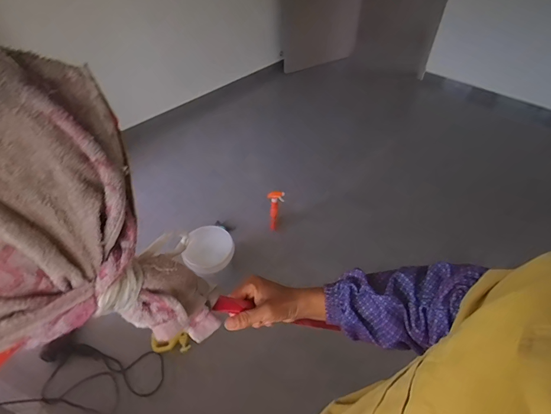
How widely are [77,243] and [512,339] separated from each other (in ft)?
1.036

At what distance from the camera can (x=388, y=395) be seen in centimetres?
28.7

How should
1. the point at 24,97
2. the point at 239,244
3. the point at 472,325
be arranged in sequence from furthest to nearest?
1. the point at 239,244
2. the point at 472,325
3. the point at 24,97

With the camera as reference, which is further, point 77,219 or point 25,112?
point 77,219

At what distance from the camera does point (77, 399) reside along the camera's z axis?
1324mm

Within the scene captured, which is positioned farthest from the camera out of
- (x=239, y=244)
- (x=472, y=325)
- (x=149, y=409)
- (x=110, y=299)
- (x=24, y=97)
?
(x=239, y=244)

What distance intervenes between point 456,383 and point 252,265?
5.700 feet

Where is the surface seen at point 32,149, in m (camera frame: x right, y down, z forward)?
(-0.162, -0.038, 0.227)

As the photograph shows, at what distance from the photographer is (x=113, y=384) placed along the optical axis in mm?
1348

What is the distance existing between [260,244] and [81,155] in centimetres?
171.2

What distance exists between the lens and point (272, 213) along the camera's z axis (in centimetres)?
196.3

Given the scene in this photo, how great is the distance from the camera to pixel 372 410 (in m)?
0.290

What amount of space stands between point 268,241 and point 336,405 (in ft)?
4.981

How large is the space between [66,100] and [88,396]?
1489 mm

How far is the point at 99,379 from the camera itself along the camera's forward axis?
1361 millimetres

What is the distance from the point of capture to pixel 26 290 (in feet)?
0.857

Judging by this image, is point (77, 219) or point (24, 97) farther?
point (77, 219)

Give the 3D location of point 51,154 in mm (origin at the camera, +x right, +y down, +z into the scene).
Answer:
(-153, -36, 233)

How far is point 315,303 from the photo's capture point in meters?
0.488

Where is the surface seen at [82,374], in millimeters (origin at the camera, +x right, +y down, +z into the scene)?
(-779, 674, 1370)

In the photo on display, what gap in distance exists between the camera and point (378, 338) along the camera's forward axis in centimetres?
46.0

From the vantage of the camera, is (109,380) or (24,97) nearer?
(24,97)

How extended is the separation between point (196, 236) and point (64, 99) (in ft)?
4.593
